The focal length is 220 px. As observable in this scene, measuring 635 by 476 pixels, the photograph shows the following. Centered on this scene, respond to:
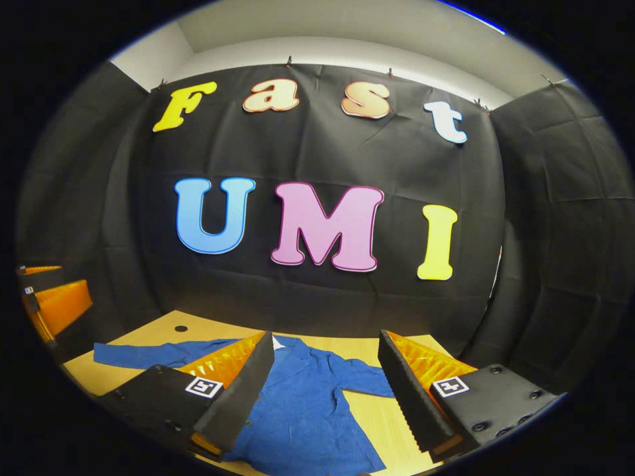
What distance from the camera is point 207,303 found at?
71.5 cm

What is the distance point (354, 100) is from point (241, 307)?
1.05 m

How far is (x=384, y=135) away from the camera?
2.307ft

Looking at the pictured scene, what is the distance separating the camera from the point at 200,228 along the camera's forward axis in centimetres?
68.2

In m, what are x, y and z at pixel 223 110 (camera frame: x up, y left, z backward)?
(0.605, 0.390, -0.659)

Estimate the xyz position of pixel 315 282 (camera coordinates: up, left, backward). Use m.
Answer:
(-0.173, 0.008, -0.705)

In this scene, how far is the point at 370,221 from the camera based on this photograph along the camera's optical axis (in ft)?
2.25

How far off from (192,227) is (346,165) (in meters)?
0.61

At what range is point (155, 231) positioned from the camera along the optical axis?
677 millimetres

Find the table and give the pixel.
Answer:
[95, 377]

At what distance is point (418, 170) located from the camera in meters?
0.70

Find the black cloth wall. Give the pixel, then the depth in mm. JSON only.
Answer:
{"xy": [320, 165], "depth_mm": 691}

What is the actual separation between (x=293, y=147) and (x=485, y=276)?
0.99 metres

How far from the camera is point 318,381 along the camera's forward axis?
417mm

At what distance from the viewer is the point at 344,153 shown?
2.271ft

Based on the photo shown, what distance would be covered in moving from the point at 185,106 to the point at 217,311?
1.04 metres

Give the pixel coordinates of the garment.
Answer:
[300,410]
